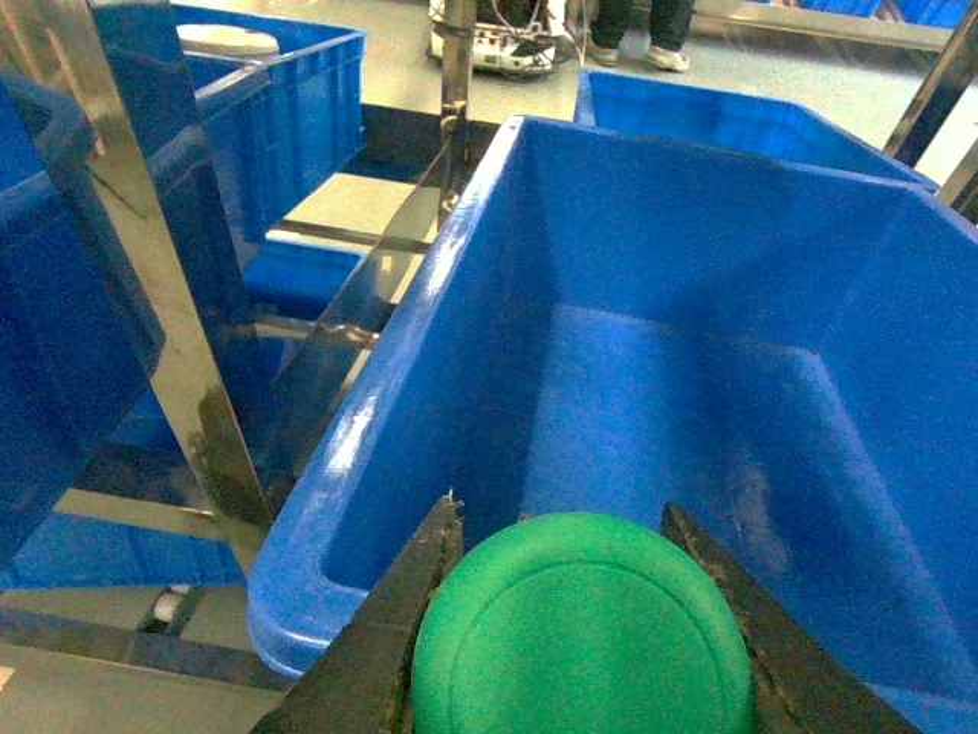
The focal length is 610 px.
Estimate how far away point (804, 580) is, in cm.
39.1
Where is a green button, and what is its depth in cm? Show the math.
Pixel: (579, 636)
Edges: (422, 623), (735, 623)
Span in pixels = 735 - 422 = 313 px
Physical span ~ 3.6 cm
Depth = focal length * physical span / span in pixels = 610 * 3.6 / 313 = 7.0 cm
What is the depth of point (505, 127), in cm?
49.8
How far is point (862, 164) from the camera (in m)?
0.667
